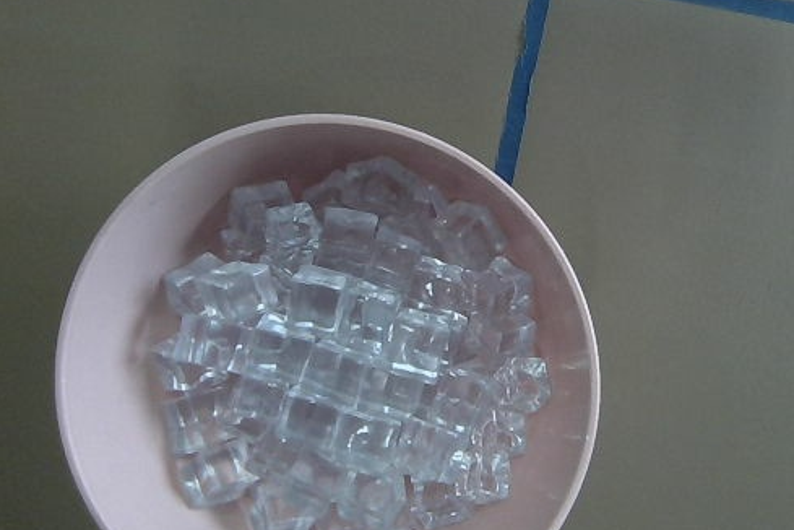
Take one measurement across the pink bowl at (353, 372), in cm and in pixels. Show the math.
Physical size ≈ 20.2 cm
Endpoints: (56, 372), (598, 372)
Size in pixels = 598 - 56 = 542 px
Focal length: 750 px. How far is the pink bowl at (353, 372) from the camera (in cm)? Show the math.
Distance from the camera = focal length × physical size / size in pixels = 750 × 20.2 / 542 = 28.0 cm
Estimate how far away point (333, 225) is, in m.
0.322
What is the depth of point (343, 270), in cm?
32.2
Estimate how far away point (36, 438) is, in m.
0.378
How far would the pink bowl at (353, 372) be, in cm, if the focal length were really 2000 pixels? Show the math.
Distance from the camera = focal length × physical size / size in pixels = 2000 × 20.2 / 542 = 74.5 cm
